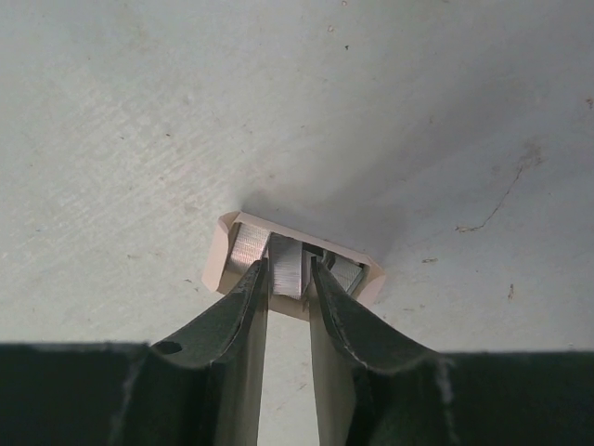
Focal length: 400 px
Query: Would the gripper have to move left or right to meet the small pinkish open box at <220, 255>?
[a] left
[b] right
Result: [a] left
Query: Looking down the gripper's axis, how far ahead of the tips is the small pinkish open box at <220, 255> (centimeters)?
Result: 0.6 centimeters.
